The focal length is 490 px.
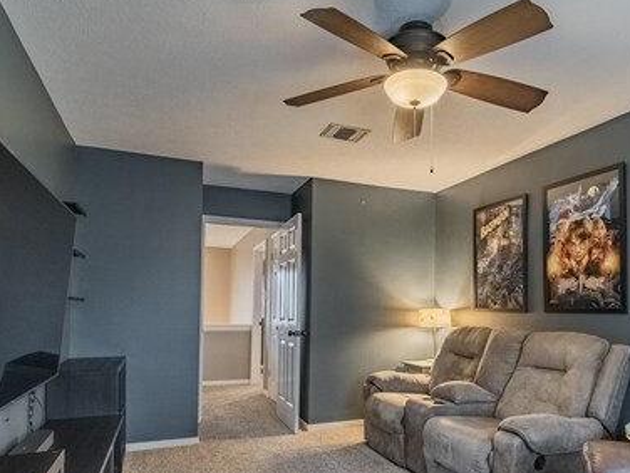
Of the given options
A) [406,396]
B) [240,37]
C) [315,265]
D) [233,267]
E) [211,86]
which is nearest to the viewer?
[240,37]

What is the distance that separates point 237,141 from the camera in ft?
12.7

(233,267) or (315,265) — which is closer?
(315,265)

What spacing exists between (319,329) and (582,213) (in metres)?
2.56

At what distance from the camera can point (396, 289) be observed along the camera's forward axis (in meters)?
5.00

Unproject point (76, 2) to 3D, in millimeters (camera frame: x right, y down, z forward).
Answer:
(-954, -938, 2232)

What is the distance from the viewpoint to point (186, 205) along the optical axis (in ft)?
14.5

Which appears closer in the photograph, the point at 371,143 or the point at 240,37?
the point at 240,37

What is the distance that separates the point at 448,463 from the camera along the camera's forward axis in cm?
276

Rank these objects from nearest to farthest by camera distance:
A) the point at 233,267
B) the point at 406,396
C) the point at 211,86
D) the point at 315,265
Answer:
the point at 211,86, the point at 406,396, the point at 315,265, the point at 233,267

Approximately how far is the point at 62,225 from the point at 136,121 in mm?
1379

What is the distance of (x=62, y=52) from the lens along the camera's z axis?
2.65 meters

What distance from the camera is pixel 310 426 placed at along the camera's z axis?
4543 mm

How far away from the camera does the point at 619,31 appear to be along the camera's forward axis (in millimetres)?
2139

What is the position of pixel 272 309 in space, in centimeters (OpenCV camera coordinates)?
(-49, 90, 596)

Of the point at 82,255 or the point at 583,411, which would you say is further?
the point at 82,255

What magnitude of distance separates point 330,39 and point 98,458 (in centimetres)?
214

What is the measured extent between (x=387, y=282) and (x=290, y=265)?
101cm

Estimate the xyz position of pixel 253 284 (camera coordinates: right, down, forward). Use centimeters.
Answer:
(-91, 78, 776)

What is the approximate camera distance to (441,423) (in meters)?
2.94

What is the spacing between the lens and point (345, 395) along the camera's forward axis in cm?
468

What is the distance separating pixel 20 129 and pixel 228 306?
696 cm

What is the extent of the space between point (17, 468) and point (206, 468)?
254cm
